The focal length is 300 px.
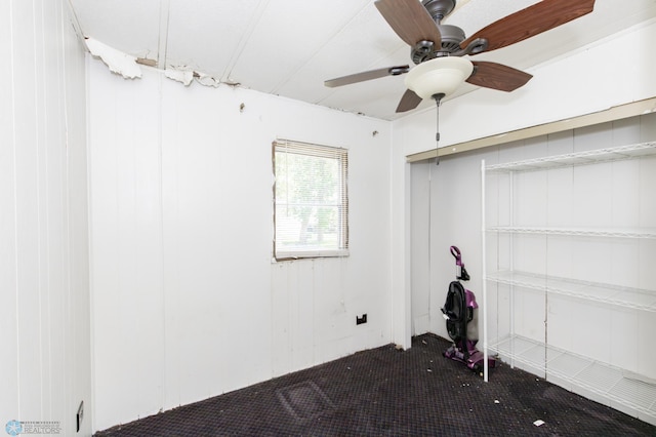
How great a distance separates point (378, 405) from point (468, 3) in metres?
2.47

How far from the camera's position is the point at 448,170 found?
10.5ft

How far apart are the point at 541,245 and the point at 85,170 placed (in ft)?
10.8

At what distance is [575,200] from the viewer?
7.39ft

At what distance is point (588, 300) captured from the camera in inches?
85.7

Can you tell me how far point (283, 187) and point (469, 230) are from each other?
1884 mm

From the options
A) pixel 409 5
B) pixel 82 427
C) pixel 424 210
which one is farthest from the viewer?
pixel 424 210

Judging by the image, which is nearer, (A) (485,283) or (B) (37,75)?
(B) (37,75)

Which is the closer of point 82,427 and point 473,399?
point 82,427

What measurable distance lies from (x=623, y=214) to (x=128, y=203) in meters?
3.28

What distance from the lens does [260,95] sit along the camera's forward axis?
240 centimetres

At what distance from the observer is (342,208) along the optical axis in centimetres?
284

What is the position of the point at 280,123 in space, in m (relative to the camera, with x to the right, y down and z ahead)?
(-0.40, -0.79, 2.49)

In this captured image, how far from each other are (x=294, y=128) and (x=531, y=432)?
2.68 m

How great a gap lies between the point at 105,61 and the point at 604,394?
365 centimetres

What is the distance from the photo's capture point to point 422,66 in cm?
123

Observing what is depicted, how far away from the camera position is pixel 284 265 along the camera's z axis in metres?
2.51

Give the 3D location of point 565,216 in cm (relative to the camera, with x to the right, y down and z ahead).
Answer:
(183, -1, 230)

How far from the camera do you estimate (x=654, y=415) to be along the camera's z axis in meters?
1.62

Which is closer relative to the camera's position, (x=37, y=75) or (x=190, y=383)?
(x=37, y=75)

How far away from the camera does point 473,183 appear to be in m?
2.95

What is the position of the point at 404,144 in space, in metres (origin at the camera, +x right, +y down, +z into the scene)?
(0.77, -0.74, 3.00)

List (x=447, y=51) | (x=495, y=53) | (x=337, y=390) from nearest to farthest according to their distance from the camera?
(x=447, y=51)
(x=495, y=53)
(x=337, y=390)
